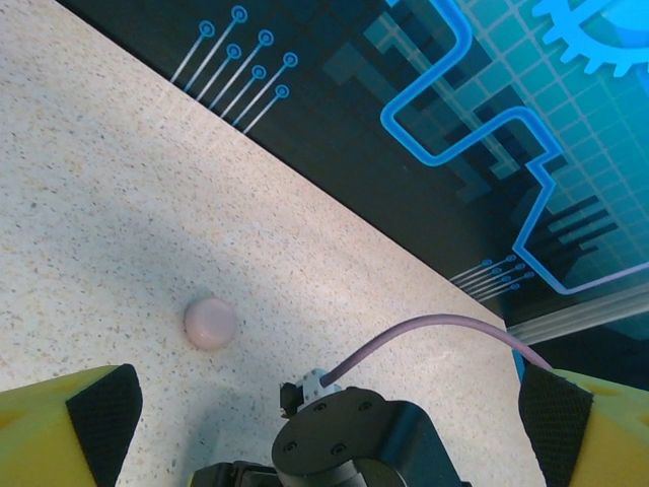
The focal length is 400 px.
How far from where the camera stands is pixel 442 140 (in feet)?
1.81

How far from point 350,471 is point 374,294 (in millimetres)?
447

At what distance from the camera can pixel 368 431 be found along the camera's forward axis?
0.17m

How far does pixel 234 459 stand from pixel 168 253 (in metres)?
0.20

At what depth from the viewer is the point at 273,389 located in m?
0.40

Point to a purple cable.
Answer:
[439,320]

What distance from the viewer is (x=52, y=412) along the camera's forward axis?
0.07m

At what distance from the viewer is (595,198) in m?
0.62

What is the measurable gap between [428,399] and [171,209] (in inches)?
17.22

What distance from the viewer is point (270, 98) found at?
0.51 meters

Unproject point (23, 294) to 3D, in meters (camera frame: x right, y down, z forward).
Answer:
(-0.219, 0.038, 0.285)

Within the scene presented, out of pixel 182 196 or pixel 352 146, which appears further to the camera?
pixel 352 146

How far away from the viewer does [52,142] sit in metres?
0.35

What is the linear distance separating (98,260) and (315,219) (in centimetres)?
30.6

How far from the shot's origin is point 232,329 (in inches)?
14.81

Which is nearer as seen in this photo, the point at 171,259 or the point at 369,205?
the point at 171,259

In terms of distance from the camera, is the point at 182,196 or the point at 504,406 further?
the point at 504,406

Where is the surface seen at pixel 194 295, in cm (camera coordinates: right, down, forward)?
(-12.6, 5.1, 38.2)
